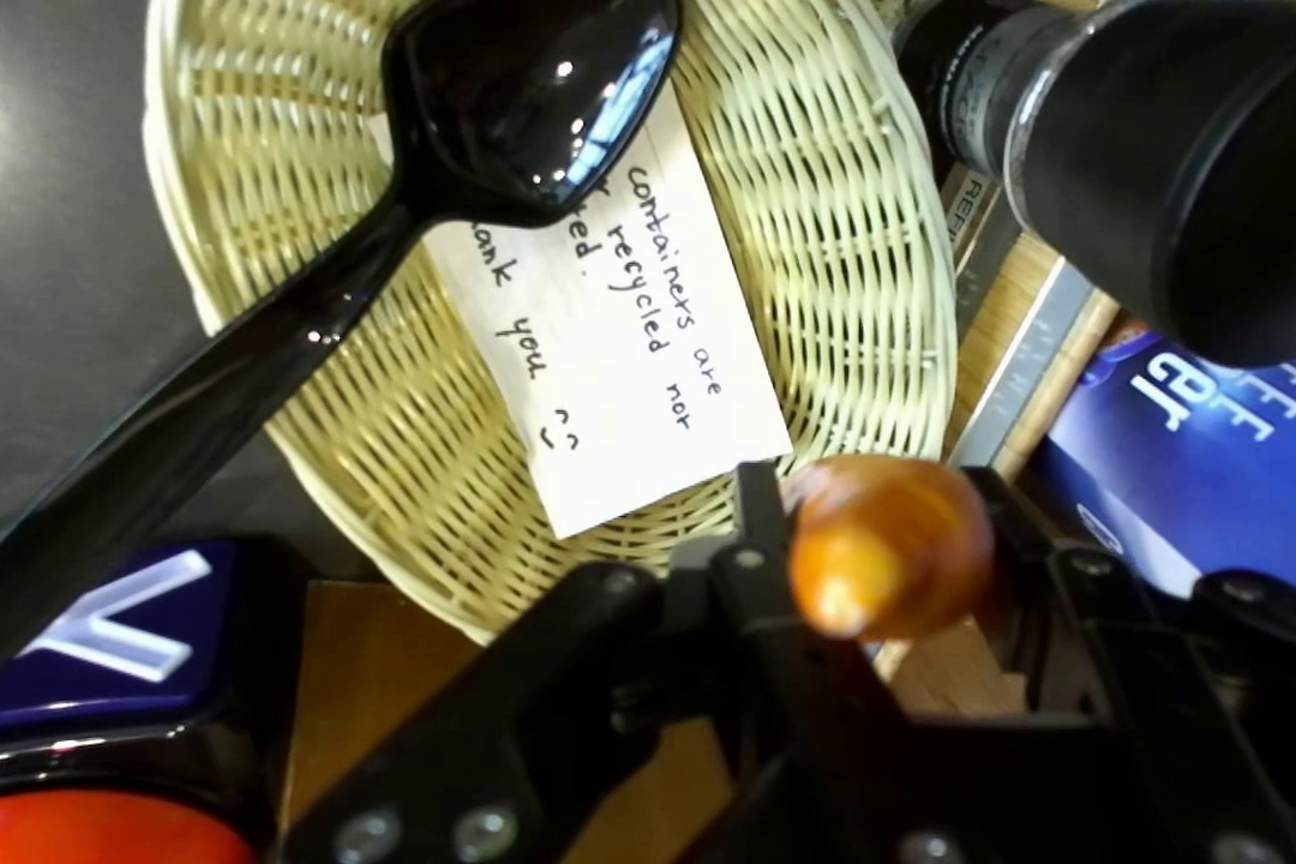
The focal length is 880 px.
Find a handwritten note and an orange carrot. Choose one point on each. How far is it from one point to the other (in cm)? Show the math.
Handwritten note: pixel (664, 359), depth ≈ 26.3 cm
Orange carrot: pixel (893, 545), depth ≈ 11.8 cm
Offset in the image plane ≈ 5.4 cm
Depth offset = 26.3 - 11.8 = 14.5 cm
Total distance = √(offset in the image plane² + depth offset²) = √(5.4² + 14.5²) = 15.5 cm
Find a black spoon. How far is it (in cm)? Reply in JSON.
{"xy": [532, 95], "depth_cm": 21.0}
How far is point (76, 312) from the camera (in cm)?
23.2
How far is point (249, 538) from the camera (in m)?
0.284
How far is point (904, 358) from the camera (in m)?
0.242
